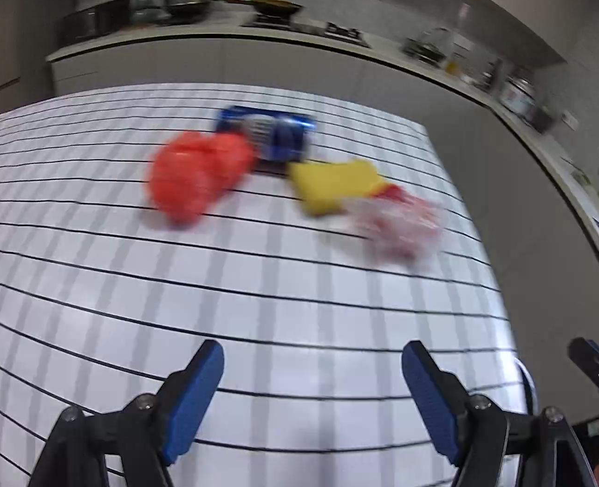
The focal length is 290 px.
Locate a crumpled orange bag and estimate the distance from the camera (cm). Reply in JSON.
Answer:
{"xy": [197, 176], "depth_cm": 24.0}

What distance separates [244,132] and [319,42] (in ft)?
4.512

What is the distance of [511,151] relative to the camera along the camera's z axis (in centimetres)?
120.8

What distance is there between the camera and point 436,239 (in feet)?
0.874

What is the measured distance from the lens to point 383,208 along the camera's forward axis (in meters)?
0.246

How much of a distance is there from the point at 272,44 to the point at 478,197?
1507 mm

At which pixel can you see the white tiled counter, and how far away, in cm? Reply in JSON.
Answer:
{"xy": [271, 287], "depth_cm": 22.8}

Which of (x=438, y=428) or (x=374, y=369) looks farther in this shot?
(x=374, y=369)

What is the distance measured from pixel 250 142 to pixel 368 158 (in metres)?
0.174

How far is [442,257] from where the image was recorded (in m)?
0.289

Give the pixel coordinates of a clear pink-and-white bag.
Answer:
(397, 224)

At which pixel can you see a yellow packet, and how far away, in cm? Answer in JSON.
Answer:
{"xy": [332, 183], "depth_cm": 28.6}

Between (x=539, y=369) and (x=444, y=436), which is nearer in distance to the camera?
(x=444, y=436)

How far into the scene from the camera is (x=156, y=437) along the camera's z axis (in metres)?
0.058

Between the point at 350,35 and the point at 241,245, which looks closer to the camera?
the point at 241,245

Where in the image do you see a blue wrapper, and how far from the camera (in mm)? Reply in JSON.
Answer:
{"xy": [271, 136], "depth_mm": 289}

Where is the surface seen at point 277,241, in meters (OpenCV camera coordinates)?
(-0.020, -0.002, 0.257)

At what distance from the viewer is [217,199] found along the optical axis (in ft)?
0.896

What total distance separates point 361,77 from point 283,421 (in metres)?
1.663

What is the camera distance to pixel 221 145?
0.853 ft

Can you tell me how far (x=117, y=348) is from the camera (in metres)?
0.170

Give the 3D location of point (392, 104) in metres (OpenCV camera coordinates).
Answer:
(0.549, -0.853, 1.504)
